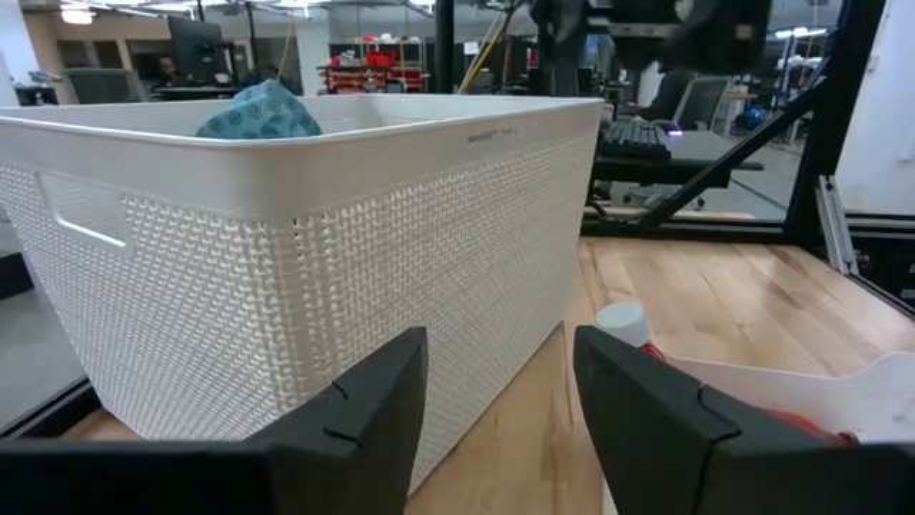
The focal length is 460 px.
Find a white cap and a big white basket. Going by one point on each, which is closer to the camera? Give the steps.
White cap: at (615, 319), depth ≈ 29.8 cm
Big white basket: at (239, 258), depth ≈ 16.5 cm
Depths: 16.5 < 29.8
Closer to the camera: big white basket
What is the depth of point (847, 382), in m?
0.30
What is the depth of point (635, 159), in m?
1.06
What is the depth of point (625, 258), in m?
0.65
